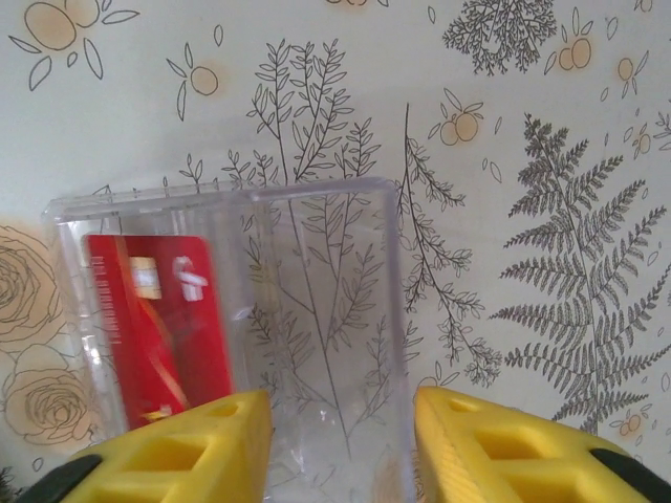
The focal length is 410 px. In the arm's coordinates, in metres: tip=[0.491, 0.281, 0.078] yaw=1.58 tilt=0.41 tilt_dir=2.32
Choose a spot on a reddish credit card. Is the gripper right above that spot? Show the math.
Reddish credit card: at (164, 377)
Going straight down, the gripper lands at: (291, 324)
Offset right in the image ≈ -0.041 m
Offset up in the image ≈ 0.000 m
Image right, in the arm's axes = (cos(yaw), sin(yaw)) = (cos(1.58), sin(1.58)) = (-0.009, 1.000)
Image up, in the arm's axes = (-sin(yaw), cos(yaw)) = (-1.000, -0.009)
Move = offset right * image right + offset up * image up = -0.041 * (-0.009, 1.000) + 0.000 * (-1.000, -0.009) = (0.000, -0.041) m
Goal = tip + move = (0.491, 0.281) + (0.000, -0.041) = (0.491, 0.240) m
Distance to move = sqrt(0.000^2 + (-0.041)^2) = 0.041 m
Lined up (within 0.02 m)? 0.041 >= 0.02, so no
